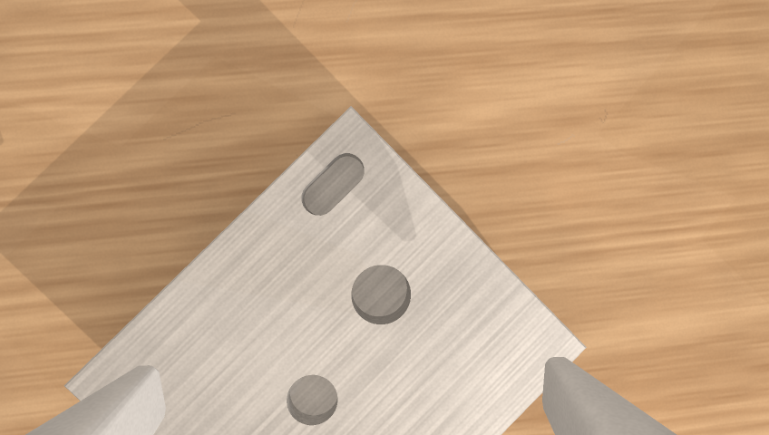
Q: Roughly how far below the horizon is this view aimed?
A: 86 degrees
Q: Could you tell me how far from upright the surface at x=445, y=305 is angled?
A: 90 degrees
